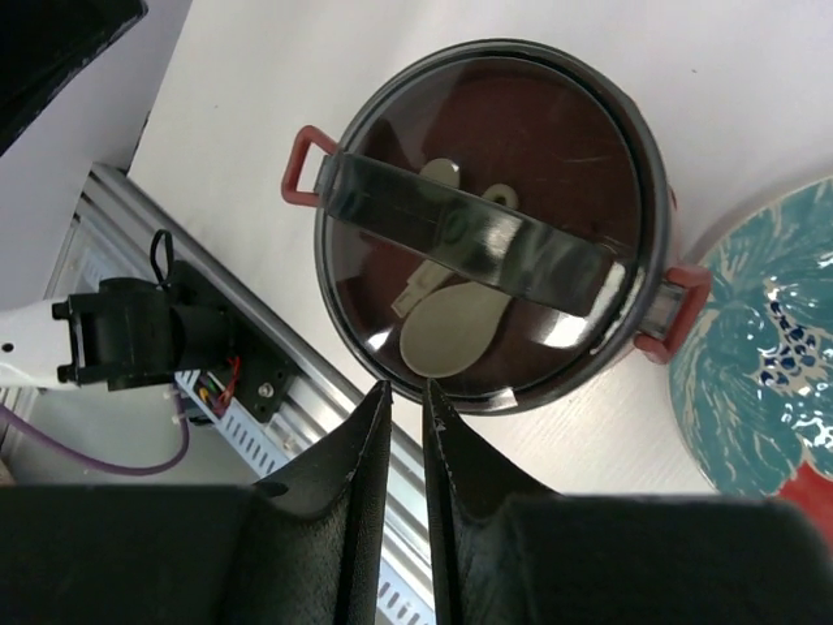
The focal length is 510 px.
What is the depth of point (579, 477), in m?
0.35
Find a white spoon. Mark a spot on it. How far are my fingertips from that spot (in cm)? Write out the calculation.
Where the fingertips would meet: at (403, 386), depth: about 14.9 cm
White spoon: at (449, 328), depth: about 20.8 cm
Ahead = object depth - fingertip depth = 20.8 - 14.9 = 5.9 cm
Right of the fingertips: about 1.7 cm
Down from the fingertips: about -1.5 cm
Straight-line distance = sqrt(ahead^2 + right^2 + down^2) = sqrt(5.9^2 + 1.7^2 + (-1.5)^2) = 6.3 cm
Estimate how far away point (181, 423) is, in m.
0.54
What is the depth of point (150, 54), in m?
0.58
